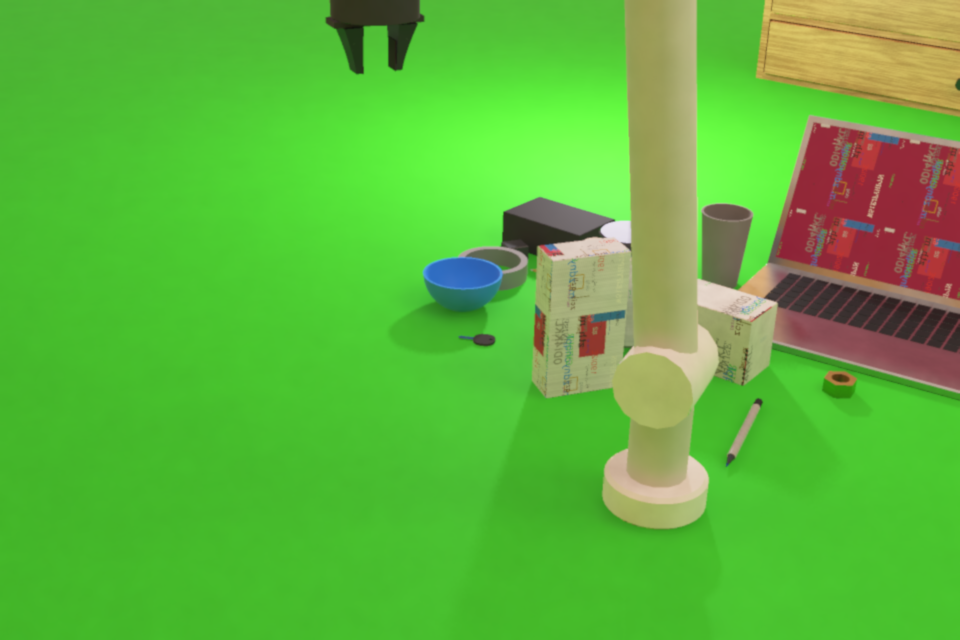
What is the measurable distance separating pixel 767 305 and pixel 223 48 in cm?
174.1

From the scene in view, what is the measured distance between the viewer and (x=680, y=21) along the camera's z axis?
957 millimetres

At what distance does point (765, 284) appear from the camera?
160.3 centimetres

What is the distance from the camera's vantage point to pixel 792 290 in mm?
1585

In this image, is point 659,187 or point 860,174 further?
point 860,174

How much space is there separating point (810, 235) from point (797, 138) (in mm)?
630

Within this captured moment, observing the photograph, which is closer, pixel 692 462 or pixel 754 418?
pixel 692 462

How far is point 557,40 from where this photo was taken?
287.8cm

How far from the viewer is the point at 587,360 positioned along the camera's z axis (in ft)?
4.395

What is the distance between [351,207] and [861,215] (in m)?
0.744

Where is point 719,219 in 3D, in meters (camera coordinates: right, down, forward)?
(0.308, -0.129, 1.565)

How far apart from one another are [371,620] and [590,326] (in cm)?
44.9

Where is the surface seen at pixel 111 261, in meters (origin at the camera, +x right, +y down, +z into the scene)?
(-0.501, -0.080, 1.658)

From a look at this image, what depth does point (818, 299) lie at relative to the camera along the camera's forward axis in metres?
1.561

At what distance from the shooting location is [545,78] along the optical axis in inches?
101.00

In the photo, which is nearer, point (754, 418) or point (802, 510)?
point (802, 510)

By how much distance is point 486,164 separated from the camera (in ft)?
6.743

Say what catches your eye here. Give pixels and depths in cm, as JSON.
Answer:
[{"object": "nut", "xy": [839, 384], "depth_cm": 135.0}, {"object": "pen", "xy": [744, 431], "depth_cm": 127.2}]
